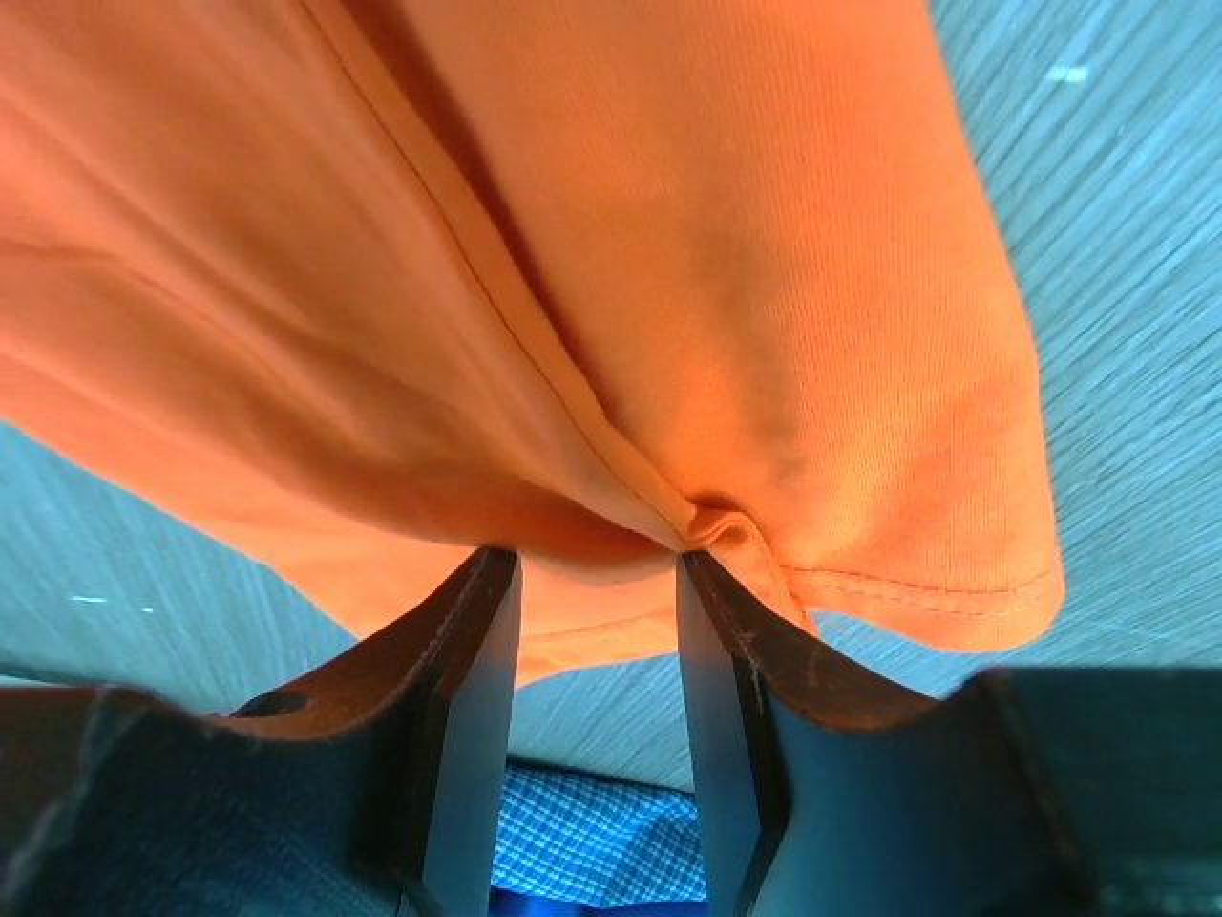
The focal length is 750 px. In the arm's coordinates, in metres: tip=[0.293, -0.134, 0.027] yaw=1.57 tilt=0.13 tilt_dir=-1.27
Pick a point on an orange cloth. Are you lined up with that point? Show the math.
Orange cloth: pixel (600, 287)
Going straight down, the gripper lands at: (596, 551)
Offset right in the picture ≈ 0.000 m
Offset up in the picture ≈ 0.061 m
Picture right, in the arm's axes = (cos(yaw), sin(yaw)) = (cos(1.57), sin(1.57)) = (0.001, 1.000)
Picture up, in the arm's axes = (-sin(yaw), cos(yaw)) = (-1.000, 0.001)
Move = offset right × picture right + offset up × picture up = 0.000 × (0.001, 1.000) + 0.061 × (-1.000, 0.001) = (-0.061, 0.000) m
Goal = tip + move = (0.293, -0.134) + (-0.061, 0.000) = (0.232, -0.134) m
Distance to move = √((-0.061)² + 0.000²) = 0.061 m
Lined up (within 0.02 m)? 0.061 ≥ 0.02, so no
